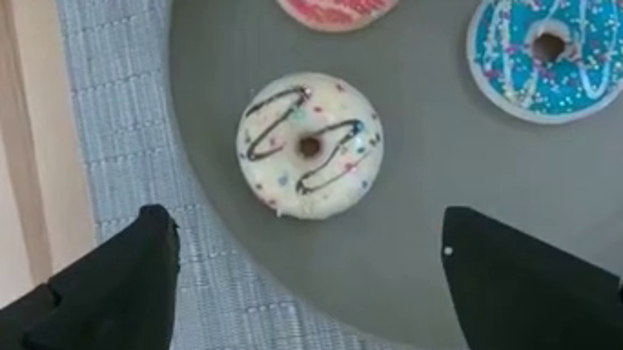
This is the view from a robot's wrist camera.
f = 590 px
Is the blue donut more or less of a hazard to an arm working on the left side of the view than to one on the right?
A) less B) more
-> A
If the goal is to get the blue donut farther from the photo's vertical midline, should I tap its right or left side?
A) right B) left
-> B
